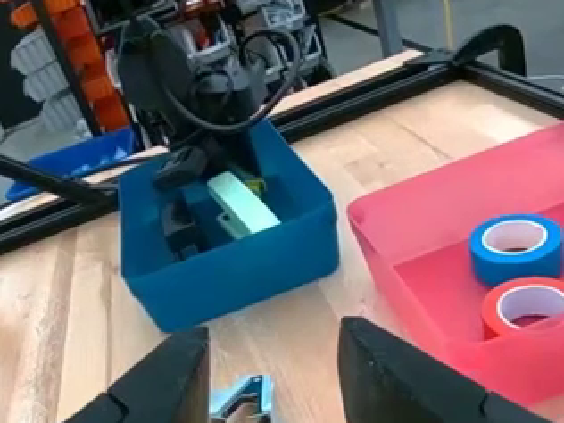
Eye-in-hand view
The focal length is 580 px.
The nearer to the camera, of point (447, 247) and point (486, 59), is point (447, 247).
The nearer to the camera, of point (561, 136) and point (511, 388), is point (511, 388).
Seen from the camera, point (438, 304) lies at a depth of 431 millimetres.
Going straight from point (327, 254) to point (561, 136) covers 203 millimetres.
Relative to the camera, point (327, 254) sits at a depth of 487 millimetres.
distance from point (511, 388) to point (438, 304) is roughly 110 millimetres
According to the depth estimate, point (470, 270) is 455 millimetres from the camera.
